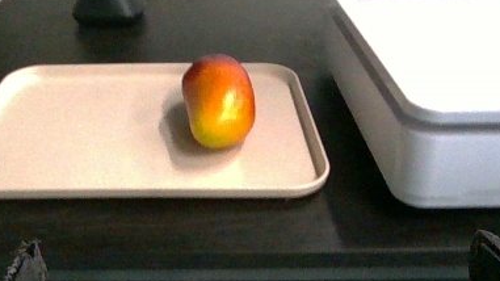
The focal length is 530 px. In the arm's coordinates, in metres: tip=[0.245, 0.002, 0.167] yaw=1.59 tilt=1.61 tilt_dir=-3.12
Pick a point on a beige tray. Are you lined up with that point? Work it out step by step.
Beige tray: at (76, 146)
Going straight down, the gripper lands: below the image
Error right in the image ≈ -0.119 m
Error up in the image ≈ 0.315 m
Image right, in the arm's axes = (cos(yaw), sin(yaw)) = (cos(1.59), sin(1.59)) = (-0.019, 1.000)
Image up, in the arm's axes = (-sin(yaw), cos(yaw)) = (-1.000, -0.019)
Move = error right × image right + error up × image up = -0.119 × (-0.019, 1.000) + 0.315 × (-1.000, -0.019) = (-0.313, -0.125) m
New position = tip + move = (0.245, 0.002) + (-0.313, -0.125) = (-0.068, -0.123) m
Distance to move = √((-0.313)² + (-0.125)²) = 0.337 m
Lined up (within 0.02 m)? 0.337 ≥ 0.02, so no
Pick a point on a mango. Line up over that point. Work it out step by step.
Mango: at (219, 101)
Going straight down, the gripper lands: below the image
Error right in the image ≈ 0.003 m
Error up in the image ≈ 0.304 m
Image right, in the arm's axes = (cos(yaw), sin(yaw)) = (cos(1.59), sin(1.59)) = (-0.019, 1.000)
Image up, in the arm's axes = (-sin(yaw), cos(yaw)) = (-1.000, -0.019)
Move = error right × image right + error up × image up = 0.003 × (-0.019, 1.000) + 0.304 × (-1.000, -0.019) = (-0.304, -0.003) m
New position = tip + move = (0.245, 0.002) + (-0.304, -0.003) = (-0.059, -0.001) m
Distance to move = √((-0.304)² + (-0.003)²) = 0.304 m
Lined up before moving (within 0.02 m)? 0.304 ≥ 0.02, so no
